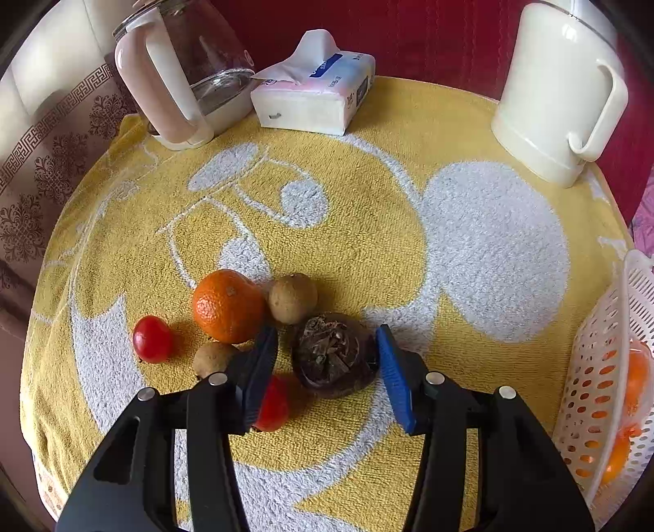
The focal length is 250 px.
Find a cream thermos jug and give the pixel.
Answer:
(559,90)

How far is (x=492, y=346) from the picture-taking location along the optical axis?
0.115 m

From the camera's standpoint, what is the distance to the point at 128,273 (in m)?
0.163

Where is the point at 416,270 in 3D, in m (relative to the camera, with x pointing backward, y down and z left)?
(-0.139, 0.001, -0.054)

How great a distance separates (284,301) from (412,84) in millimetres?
301

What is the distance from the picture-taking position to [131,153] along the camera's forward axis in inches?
10.06

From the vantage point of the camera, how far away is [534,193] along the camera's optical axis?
0.517 ft

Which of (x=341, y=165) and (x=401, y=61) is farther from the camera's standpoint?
(x=401, y=61)

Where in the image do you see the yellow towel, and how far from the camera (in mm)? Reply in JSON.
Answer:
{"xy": [368, 212], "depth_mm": 158}

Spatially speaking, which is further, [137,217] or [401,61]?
[401,61]

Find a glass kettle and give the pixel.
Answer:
[184, 77]

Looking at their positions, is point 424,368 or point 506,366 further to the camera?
point 506,366

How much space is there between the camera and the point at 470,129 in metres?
0.202

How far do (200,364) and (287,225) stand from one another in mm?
98

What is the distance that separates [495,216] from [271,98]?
21.3 cm

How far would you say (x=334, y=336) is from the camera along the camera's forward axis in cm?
10.9

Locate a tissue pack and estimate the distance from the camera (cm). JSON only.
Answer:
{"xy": [314, 98], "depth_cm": 17.6}

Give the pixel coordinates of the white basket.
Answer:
(604, 368)

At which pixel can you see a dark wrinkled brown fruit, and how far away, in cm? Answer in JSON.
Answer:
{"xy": [331, 355], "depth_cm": 10.4}

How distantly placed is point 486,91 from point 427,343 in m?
0.704

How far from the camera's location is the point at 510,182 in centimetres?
16.5

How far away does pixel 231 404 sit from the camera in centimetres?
7.0

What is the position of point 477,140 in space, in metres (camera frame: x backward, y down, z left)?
(-0.193, -0.127, -0.153)
